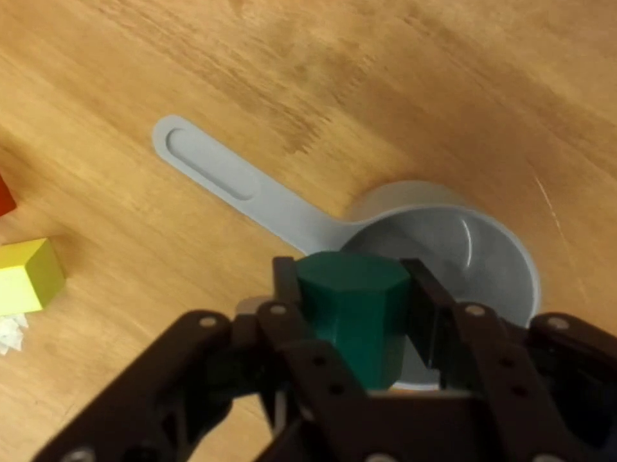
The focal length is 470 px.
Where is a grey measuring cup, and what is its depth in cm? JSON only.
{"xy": [411, 222], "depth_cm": 23.6}
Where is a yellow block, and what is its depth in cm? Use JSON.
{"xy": [20, 278], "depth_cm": 25.3}
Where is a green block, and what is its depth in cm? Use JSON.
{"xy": [354, 284], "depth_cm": 14.6}
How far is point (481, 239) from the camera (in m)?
0.223
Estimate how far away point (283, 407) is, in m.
0.102
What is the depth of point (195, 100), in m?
0.232
